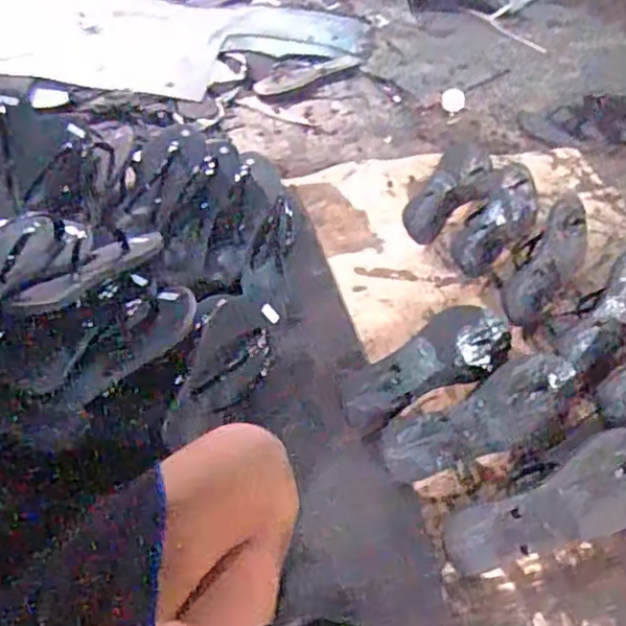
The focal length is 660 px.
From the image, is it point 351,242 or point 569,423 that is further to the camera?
point 351,242

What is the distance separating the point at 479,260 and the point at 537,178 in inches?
8.98

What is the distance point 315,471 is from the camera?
0.711 m

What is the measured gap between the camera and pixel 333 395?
755 mm

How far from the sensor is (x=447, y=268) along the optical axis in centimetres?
95.1

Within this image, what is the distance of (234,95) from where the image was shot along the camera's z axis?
1.312 m

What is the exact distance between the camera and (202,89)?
1.305 metres

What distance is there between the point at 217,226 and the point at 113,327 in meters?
0.248

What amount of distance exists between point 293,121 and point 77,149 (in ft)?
1.574

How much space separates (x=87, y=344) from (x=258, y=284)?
24.2 cm

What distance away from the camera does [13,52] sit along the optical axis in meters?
1.280

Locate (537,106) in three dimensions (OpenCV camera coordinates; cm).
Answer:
(43.7, -40.2, 128.4)

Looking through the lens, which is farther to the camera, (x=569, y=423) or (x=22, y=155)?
(x=22, y=155)

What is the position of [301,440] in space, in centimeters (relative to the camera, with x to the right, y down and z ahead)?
(-1.2, 13.8, 72.3)

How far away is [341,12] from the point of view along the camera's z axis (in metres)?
1.563

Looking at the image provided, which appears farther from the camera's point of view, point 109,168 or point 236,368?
point 109,168

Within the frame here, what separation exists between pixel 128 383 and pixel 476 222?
56.0 cm

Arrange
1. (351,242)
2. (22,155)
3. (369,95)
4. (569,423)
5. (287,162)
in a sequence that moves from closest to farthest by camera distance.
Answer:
1. (569,423)
2. (22,155)
3. (351,242)
4. (287,162)
5. (369,95)

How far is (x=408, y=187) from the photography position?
3.567 ft

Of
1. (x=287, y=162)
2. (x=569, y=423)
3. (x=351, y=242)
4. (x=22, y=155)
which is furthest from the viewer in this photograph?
(x=287, y=162)

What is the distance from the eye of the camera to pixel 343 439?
729 mm

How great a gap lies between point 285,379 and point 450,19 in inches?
48.93

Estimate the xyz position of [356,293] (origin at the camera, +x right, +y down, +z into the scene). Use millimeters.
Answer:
(62, -28, 942)
